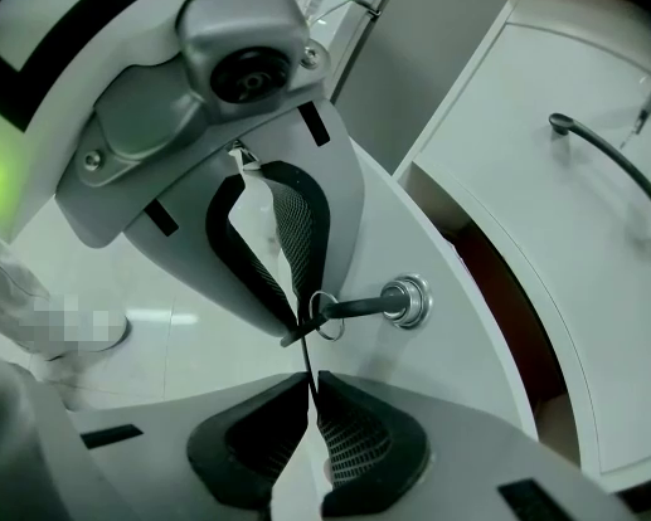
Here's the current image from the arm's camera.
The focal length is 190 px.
The camera is separated from the point at (296, 106) by 7.8 centimetres.
From where the picture was taken, the point at (350, 188) is about 10.6 centimetres away.
distance from the point at (241, 345) to the point at (328, 215) is roughly 37.0 centimetres
The picture puts the point at (453, 144) at a depth of 14.9 centimetres.
Of the point at (427, 179) and the point at (241, 345), the one nearer the lens is the point at (427, 179).
The camera's distance to the point at (307, 128) comes out to 8.6 centimetres.
